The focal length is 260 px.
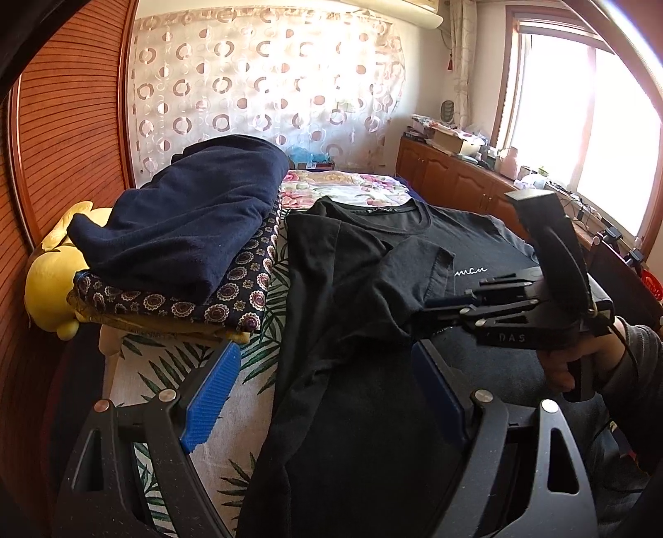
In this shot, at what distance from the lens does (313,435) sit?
0.14 meters

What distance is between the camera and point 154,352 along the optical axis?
17.3 centimetres

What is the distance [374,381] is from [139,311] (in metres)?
0.18

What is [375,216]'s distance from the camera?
16.08 inches

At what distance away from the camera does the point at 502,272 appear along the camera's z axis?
32.0 cm

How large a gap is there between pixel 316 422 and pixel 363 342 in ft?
0.26

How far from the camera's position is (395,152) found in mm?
2086

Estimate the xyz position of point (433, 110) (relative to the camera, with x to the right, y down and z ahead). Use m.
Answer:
(1.015, -1.574, 1.873)

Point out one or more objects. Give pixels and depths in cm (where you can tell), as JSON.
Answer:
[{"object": "cluttered dresser", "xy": [456, 166], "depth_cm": 152.6}, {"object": "yellow plush toy", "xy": [54, 269]}, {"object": "leaf-print bedsheet", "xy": [166, 373], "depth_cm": 16.1}, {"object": "wooden wardrobe", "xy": [71, 124]}, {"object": "black T-shirt", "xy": [352, 414], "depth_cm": 15.6}]

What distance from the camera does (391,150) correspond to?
2064 mm

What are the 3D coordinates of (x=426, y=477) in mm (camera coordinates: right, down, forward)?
(66, 130, 118)

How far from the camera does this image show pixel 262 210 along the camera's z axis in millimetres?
231

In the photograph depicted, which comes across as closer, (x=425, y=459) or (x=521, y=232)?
(x=425, y=459)

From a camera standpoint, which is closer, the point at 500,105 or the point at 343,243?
the point at 343,243

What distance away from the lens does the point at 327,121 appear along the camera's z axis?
5.832ft

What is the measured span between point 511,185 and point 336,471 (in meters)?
1.68

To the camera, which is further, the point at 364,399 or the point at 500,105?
the point at 500,105

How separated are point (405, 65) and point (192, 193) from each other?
2340mm
